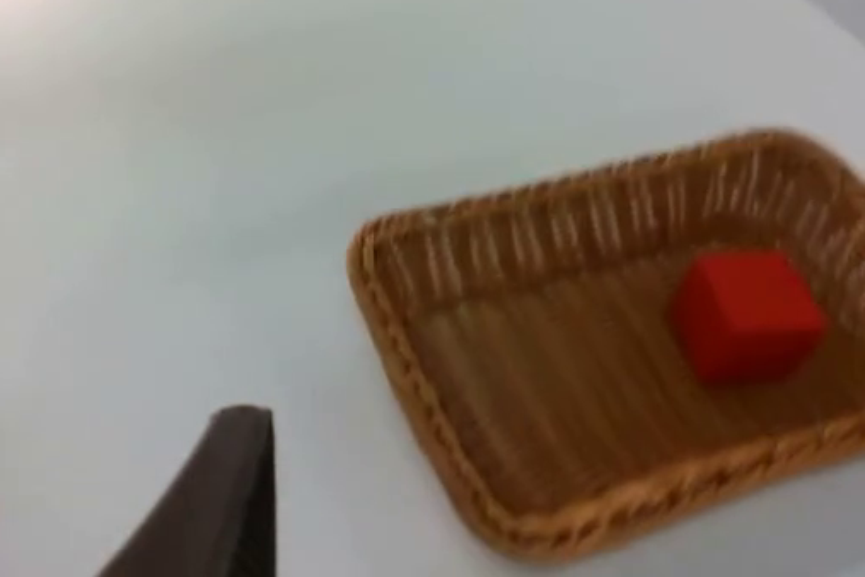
Estimate the red cube's real width, not how big it looks in the image. Give it in centimetres.
That'd be about 6.8 centimeters.

What distance is the basket from the camera at (centimetres)?
52.7 centimeters from the camera.

Quick check: how far is the red cube seen at (746, 316) from the basket seen at (567, 427) (centimetres)?
Roughly 10.3 centimeters.

What's the range from the camera to the red cube (centimetres)?
Estimated at 51.1 centimeters.

